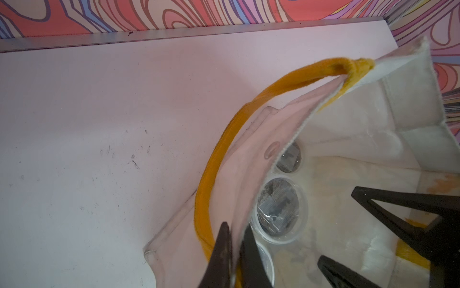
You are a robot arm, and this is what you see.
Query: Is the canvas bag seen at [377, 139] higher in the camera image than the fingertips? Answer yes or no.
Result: Yes.
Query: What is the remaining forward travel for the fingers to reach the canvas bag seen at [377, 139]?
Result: Close to 11.4 cm.
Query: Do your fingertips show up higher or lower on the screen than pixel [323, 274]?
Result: The fingertips are higher in the image.
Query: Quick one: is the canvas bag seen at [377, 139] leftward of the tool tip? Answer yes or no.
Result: no
